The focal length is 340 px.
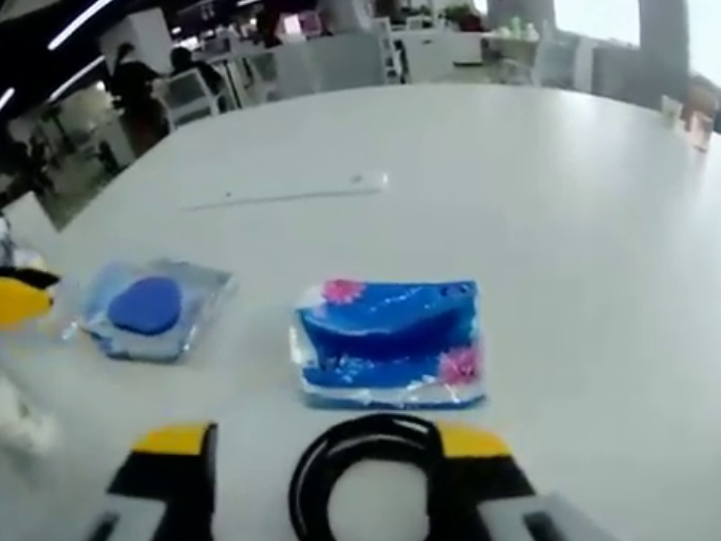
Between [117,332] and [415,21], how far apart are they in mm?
5079

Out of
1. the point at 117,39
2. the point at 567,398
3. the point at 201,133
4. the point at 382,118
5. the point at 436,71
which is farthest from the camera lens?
the point at 117,39

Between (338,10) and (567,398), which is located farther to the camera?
(338,10)

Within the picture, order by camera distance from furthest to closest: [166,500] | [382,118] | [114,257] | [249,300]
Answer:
1. [382,118]
2. [114,257]
3. [249,300]
4. [166,500]

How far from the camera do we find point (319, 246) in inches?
13.76

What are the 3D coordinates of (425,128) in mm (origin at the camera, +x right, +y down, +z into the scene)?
(122, -256, 561)

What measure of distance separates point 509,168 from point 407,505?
0.424 meters

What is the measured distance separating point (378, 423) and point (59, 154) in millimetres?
5950

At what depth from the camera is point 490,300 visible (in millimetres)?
266

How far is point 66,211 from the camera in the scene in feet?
9.510

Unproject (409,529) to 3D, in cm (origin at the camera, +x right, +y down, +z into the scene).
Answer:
(3.4, 14.8, 15.0)

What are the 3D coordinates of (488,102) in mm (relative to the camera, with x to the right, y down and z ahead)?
(303, -379, 657)

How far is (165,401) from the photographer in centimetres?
22.9

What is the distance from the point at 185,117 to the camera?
2.369 meters

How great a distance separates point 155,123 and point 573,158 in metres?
3.696

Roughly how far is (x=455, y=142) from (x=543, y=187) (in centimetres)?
17.6

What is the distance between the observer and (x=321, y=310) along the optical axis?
25.9 centimetres

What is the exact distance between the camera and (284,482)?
0.586ft

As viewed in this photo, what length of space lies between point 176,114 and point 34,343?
276.9 centimetres

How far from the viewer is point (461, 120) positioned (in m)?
0.577

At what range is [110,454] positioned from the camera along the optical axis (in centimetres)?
18.9

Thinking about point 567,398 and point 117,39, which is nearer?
point 567,398

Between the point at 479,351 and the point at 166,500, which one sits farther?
the point at 479,351
